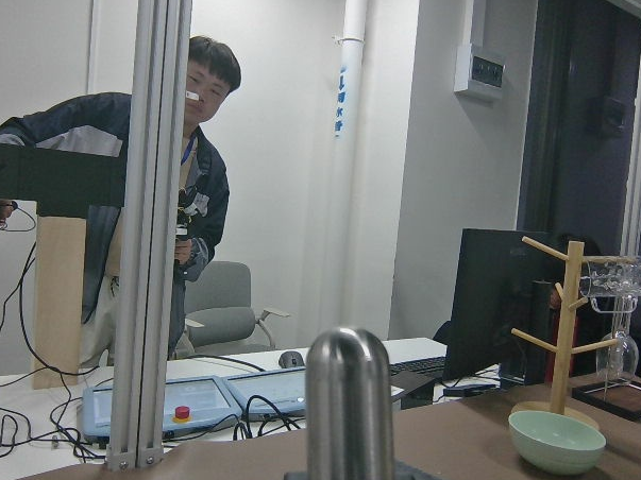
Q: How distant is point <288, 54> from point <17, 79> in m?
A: Going straight from point <17, 79> to point <288, 54> covers 1.39 m.
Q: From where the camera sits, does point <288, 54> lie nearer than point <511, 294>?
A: no
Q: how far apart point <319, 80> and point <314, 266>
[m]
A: The straight-line distance between point <319, 80> and point <314, 266> is 1.12 m.
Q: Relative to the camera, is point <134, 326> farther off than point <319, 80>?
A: no
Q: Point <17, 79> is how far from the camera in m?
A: Relative to the camera, point <17, 79> sits at a depth of 2.25 m.
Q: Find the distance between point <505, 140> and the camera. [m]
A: Seen from the camera, point <505, 140> lies at a depth of 2.89 m.
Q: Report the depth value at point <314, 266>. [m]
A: The distance between the lens and point <314, 266> is 2.97 m.
